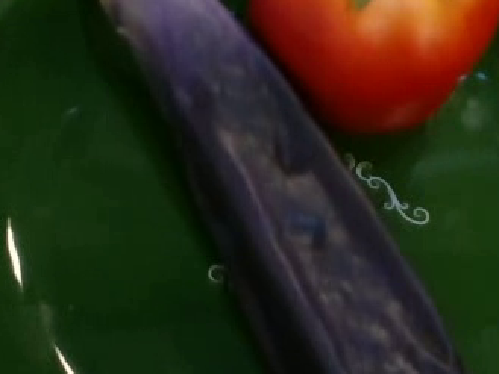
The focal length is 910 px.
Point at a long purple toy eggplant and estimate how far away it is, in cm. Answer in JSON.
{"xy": [322, 265], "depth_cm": 23.3}
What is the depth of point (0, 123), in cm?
26.5
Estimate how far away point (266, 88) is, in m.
0.251
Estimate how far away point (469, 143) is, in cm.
29.5
